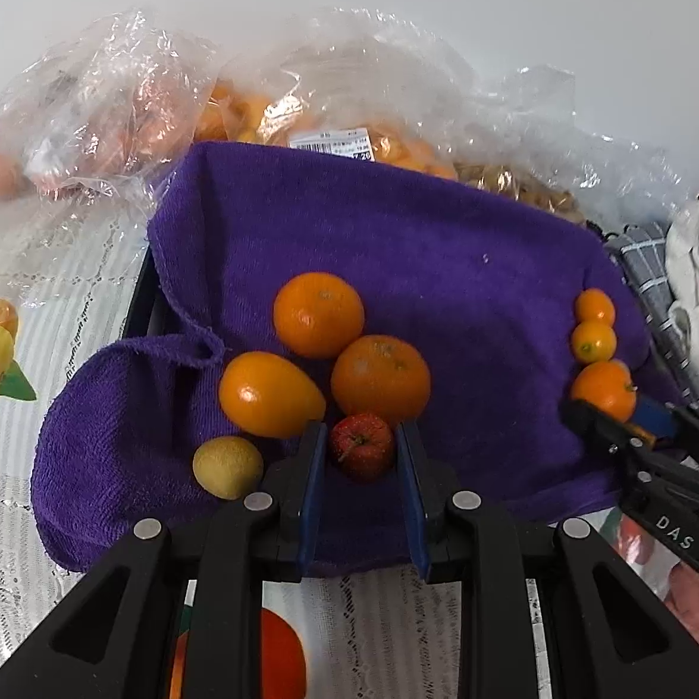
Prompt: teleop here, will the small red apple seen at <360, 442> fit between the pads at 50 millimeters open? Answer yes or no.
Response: yes

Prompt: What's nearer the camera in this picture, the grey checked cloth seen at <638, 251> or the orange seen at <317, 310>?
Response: orange

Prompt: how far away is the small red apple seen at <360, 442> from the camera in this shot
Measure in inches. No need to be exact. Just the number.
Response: 5

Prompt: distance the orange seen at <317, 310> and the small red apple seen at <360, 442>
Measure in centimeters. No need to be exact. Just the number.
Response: 6

